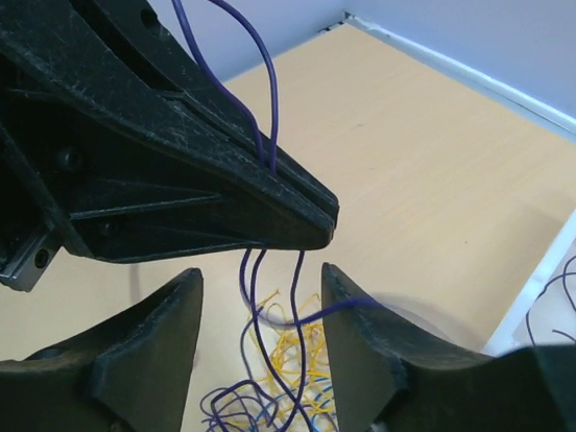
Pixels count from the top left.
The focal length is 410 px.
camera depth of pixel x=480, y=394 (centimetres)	4.1
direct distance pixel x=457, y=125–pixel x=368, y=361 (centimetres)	51.5
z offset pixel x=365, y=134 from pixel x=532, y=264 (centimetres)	13.8
